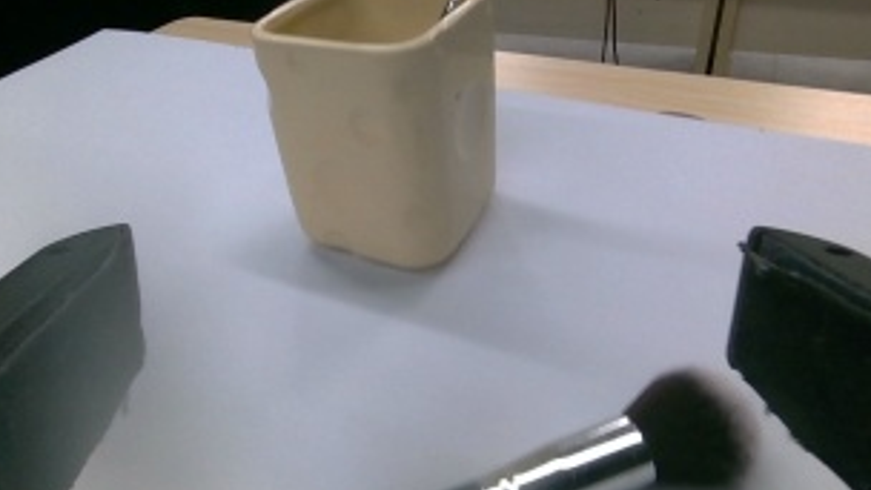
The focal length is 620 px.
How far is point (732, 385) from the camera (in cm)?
21.3
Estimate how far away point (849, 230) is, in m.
0.263
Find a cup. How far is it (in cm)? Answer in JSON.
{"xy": [388, 121], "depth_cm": 22.9}
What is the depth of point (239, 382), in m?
0.243
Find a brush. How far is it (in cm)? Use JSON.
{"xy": [571, 471], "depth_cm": 18.1}
